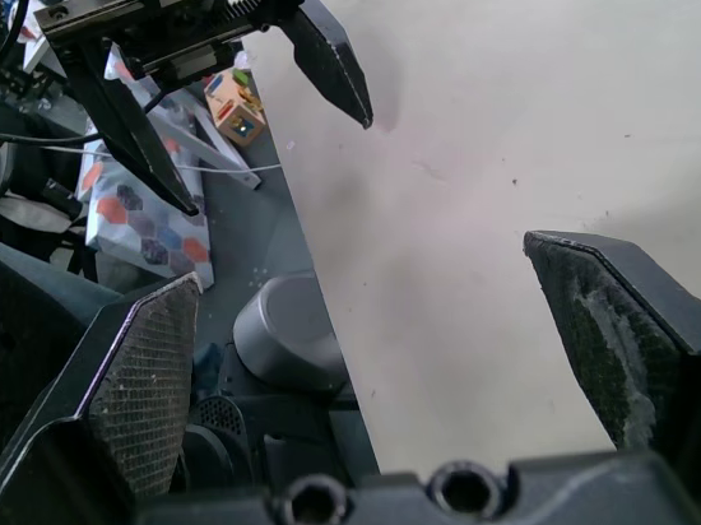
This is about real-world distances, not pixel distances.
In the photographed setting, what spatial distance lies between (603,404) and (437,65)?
0.515ft

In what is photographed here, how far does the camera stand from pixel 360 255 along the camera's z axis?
0.598 feet

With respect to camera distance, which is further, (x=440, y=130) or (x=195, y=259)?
(x=195, y=259)

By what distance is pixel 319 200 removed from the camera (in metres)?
0.21

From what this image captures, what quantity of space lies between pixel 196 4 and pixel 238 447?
0.24m

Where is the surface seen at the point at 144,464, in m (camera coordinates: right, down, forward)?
(-0.029, 0.029, 0.071)

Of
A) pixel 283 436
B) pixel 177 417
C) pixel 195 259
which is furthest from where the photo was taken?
pixel 195 259

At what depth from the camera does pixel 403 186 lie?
18.4cm

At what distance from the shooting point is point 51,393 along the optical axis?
0.203 ft

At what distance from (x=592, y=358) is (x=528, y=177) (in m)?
0.09

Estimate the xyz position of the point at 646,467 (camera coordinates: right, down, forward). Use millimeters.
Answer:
(28, 19, 49)

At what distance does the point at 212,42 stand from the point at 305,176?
0.227 feet

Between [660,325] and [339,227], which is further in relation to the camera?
[339,227]

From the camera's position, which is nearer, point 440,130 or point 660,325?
point 660,325

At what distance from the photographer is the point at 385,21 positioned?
0.23 m

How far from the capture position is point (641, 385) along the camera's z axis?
6.9 centimetres

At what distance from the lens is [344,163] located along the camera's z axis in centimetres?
20.7

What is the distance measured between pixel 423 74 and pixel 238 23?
0.08 meters

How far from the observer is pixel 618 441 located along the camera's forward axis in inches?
2.94

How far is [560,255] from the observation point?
8.8 cm

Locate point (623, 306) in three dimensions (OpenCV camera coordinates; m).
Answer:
(0.037, 0.006, 0.071)

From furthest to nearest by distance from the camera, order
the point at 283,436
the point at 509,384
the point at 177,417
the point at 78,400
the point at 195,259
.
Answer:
the point at 195,259 > the point at 283,436 > the point at 509,384 > the point at 177,417 > the point at 78,400

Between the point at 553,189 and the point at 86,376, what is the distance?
0.13m
